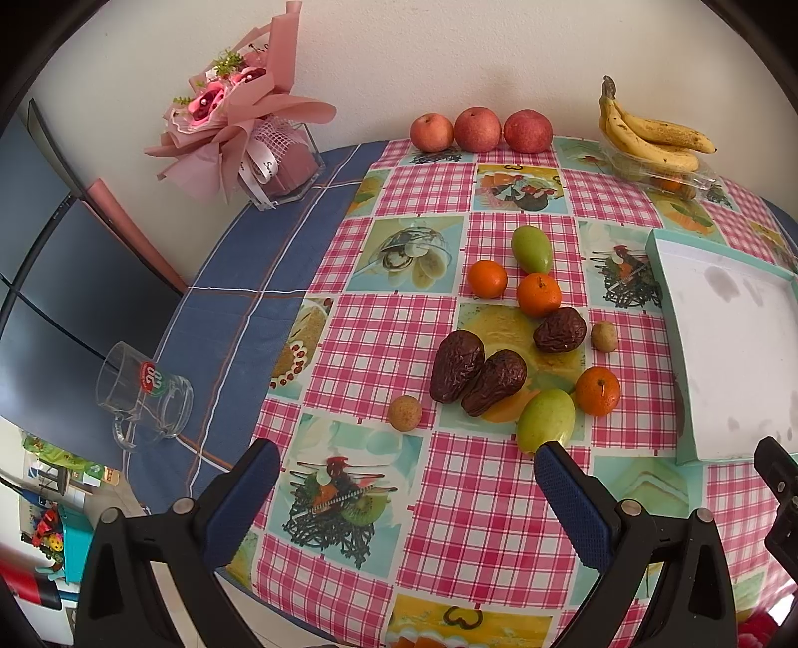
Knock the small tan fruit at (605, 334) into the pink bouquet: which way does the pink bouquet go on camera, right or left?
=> left
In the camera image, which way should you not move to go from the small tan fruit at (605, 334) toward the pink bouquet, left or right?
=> right
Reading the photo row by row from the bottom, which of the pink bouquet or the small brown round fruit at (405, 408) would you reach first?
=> the small brown round fruit
